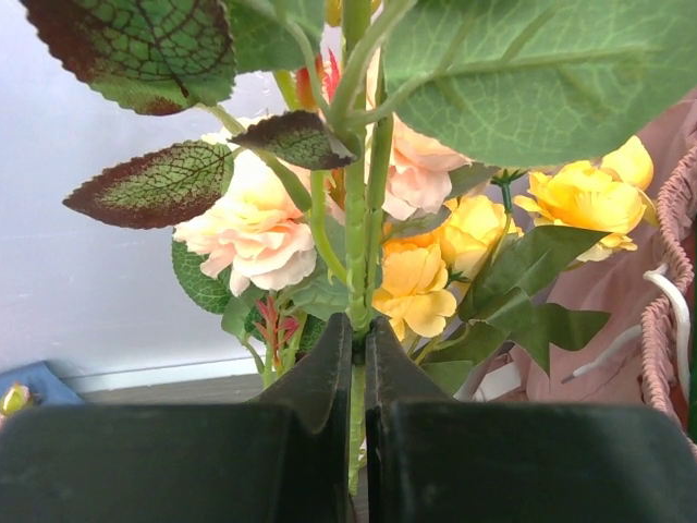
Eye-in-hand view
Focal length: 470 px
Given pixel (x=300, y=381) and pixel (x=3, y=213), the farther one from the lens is pixel (x=3, y=213).
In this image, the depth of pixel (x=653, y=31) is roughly 71 millimetres.
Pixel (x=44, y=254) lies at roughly 407 millimetres from the camera.
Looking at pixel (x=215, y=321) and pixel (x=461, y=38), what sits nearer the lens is pixel (x=461, y=38).
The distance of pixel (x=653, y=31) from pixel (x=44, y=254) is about 456 millimetres.
